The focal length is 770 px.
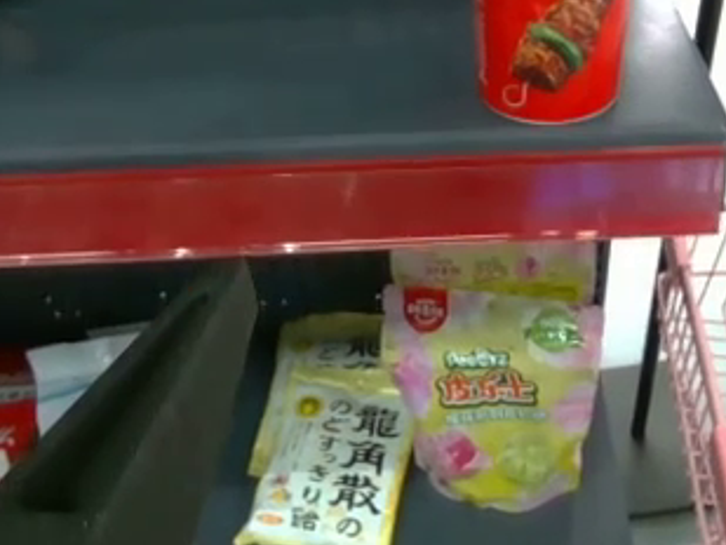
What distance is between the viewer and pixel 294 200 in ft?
1.139

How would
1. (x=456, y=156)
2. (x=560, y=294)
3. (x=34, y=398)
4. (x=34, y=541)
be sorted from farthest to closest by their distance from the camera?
(x=34, y=398) → (x=560, y=294) → (x=456, y=156) → (x=34, y=541)

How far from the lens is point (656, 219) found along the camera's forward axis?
0.336 metres

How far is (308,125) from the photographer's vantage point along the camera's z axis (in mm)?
358

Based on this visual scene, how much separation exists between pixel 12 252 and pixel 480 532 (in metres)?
0.465

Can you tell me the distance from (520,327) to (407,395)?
4.55 inches

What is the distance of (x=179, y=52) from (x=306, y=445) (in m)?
0.410

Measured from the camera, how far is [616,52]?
1.078 ft

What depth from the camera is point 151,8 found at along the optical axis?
1.549 ft

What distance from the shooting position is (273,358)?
822 millimetres

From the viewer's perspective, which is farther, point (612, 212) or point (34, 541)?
point (612, 212)

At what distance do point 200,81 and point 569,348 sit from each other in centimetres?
33.1

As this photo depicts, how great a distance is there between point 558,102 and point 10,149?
243mm

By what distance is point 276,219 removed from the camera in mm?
350

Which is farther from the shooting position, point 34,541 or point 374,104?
point 374,104

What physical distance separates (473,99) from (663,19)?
5.03 inches

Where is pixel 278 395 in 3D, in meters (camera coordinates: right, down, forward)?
(-0.080, 0.124, 0.766)

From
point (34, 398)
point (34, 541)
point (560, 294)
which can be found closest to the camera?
point (34, 541)

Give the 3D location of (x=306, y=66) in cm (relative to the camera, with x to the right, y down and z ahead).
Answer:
(-2.7, -10.4, 40.2)

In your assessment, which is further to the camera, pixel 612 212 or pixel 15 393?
pixel 15 393

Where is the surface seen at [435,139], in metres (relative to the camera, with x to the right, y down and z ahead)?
(0.033, -0.058, 0.340)

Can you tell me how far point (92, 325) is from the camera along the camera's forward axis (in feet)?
2.850

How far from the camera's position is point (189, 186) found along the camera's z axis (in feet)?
1.151
